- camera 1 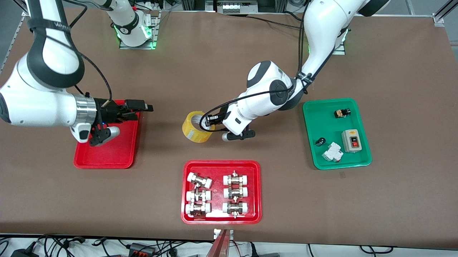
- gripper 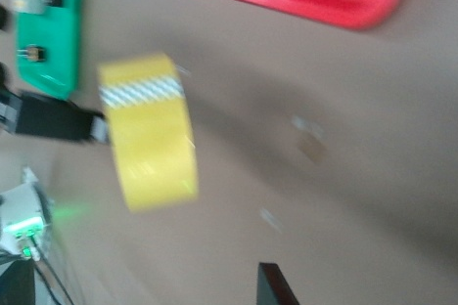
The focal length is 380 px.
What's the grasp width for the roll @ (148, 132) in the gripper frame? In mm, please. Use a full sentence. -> A gripper closing on the roll @ (148, 132) in the gripper frame needs an opening of about 56 millimeters.
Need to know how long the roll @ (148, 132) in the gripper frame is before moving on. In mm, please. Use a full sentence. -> The overall length of the roll @ (148, 132) in the gripper frame works out to 114 millimeters.
